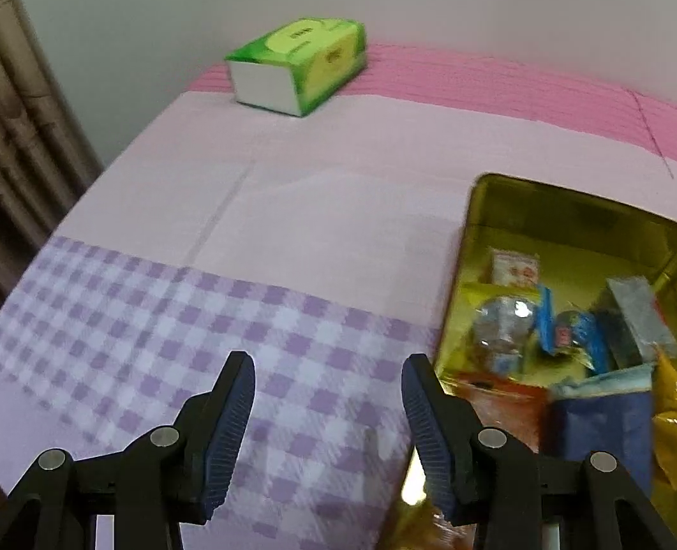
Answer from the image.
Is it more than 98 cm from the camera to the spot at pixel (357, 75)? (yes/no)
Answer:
no
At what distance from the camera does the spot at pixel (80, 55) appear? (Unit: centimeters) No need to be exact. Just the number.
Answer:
60
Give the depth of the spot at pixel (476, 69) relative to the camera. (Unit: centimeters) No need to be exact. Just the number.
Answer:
41
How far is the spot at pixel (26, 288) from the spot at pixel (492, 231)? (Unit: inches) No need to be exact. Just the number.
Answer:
15
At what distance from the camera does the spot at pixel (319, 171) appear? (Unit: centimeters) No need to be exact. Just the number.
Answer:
32
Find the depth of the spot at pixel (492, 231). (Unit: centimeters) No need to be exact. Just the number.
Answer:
26
